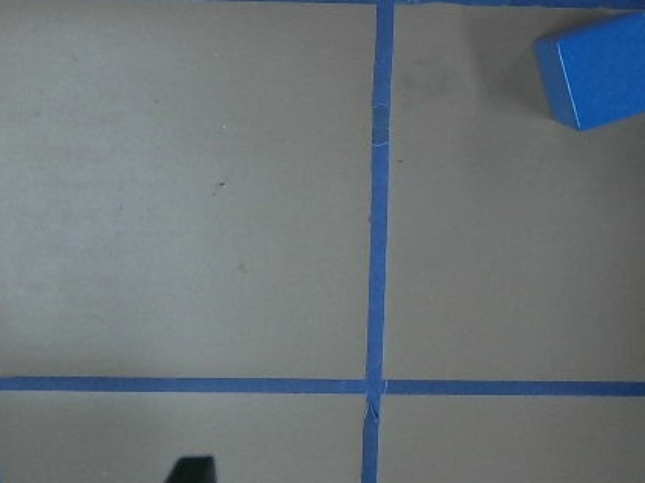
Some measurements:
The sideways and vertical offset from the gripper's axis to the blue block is 10.1 centimetres to the right and 10.5 centimetres up.
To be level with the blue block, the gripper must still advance 21.8 centimetres.
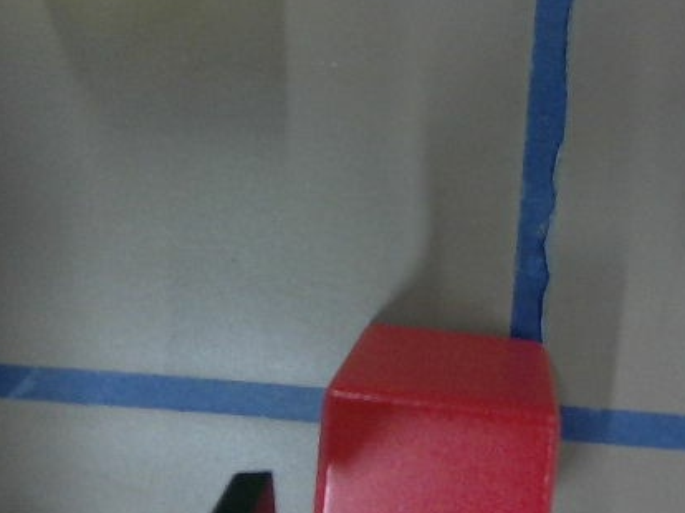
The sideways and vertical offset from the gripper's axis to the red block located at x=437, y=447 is 1.4 centimetres to the left and 0.9 centimetres up.
